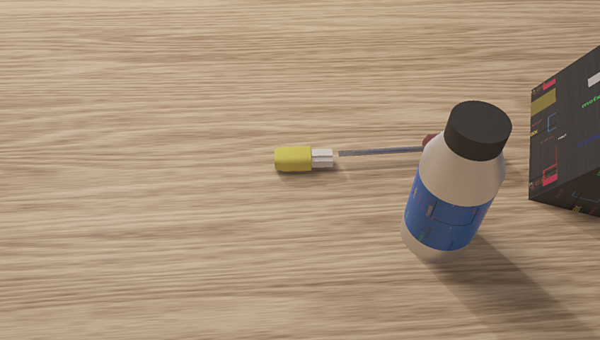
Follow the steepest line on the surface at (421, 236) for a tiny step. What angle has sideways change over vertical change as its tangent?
0°

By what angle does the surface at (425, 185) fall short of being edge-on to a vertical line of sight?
1°

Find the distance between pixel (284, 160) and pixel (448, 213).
121mm

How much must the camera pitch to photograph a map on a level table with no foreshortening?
40°

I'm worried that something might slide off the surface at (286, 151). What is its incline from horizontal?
2°

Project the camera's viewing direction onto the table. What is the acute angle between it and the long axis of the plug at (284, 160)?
86°

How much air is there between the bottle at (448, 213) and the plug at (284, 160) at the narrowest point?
60mm

